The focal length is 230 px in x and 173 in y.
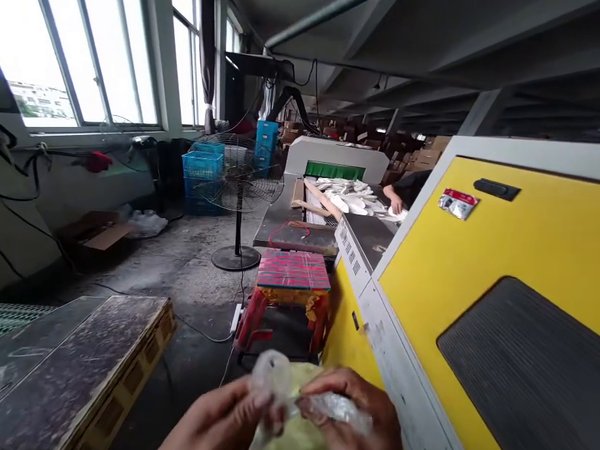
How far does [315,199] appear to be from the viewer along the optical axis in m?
2.107

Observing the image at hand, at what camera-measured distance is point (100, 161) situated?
74.07 inches

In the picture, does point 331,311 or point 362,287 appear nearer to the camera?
point 362,287

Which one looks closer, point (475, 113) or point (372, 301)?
point (372, 301)

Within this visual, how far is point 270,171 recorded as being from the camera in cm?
506.7

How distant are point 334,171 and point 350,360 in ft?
9.018

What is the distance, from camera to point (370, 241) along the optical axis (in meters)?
1.011

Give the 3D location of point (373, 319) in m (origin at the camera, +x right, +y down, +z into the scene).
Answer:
(0.231, 0.391, 0.732)

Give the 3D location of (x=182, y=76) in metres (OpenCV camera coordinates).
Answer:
(-1.500, -2.521, 2.863)

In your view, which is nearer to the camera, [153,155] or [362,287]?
[362,287]

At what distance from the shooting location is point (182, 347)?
134.8 cm

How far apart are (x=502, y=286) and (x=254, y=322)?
0.986 meters

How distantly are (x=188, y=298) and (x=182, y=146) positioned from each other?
269.0 centimetres

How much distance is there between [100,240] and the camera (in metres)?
1.950

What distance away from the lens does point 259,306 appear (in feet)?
3.348

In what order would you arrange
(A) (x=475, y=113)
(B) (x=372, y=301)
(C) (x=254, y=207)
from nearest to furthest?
1. (B) (x=372, y=301)
2. (C) (x=254, y=207)
3. (A) (x=475, y=113)

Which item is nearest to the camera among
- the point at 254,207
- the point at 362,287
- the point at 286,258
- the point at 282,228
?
the point at 362,287

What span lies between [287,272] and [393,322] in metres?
0.526

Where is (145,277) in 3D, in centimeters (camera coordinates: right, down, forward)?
(-120.5, 54.2, 185.5)

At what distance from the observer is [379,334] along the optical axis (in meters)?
0.672

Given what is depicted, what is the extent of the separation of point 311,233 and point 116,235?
1.812 meters

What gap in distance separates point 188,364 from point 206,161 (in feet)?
8.065

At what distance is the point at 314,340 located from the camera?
1145 mm
